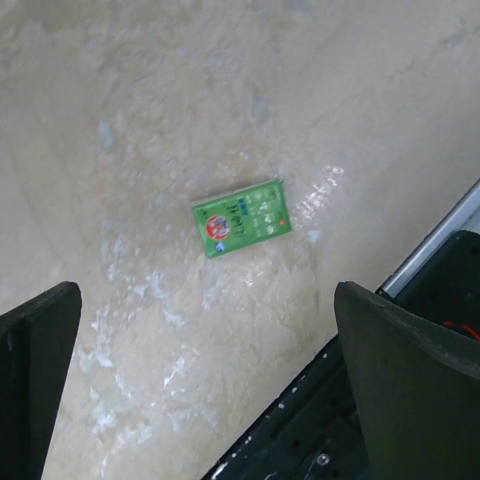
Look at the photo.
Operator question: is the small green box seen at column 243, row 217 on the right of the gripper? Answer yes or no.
yes
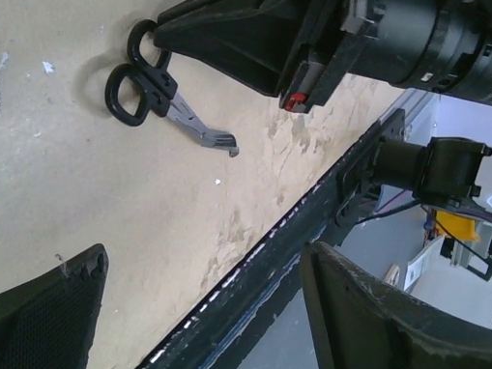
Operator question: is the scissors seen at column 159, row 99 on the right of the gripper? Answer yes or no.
no
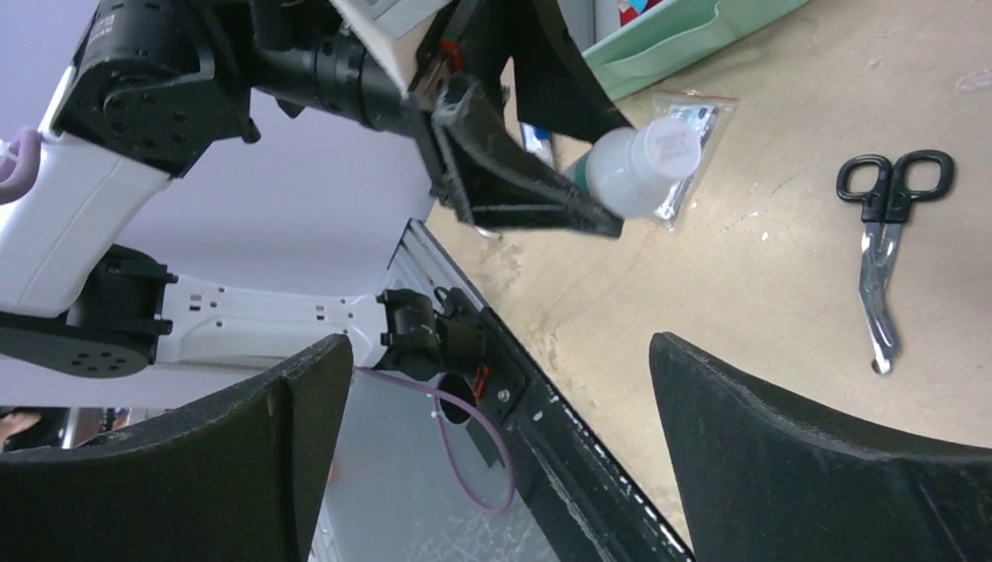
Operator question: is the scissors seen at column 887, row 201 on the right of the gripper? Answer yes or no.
yes
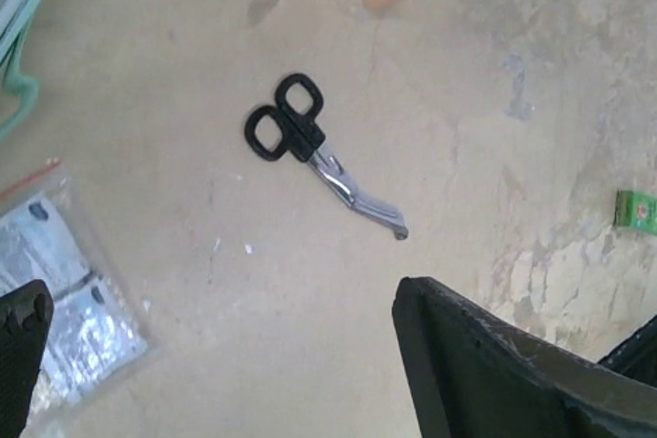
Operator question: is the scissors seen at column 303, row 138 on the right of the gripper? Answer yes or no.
yes
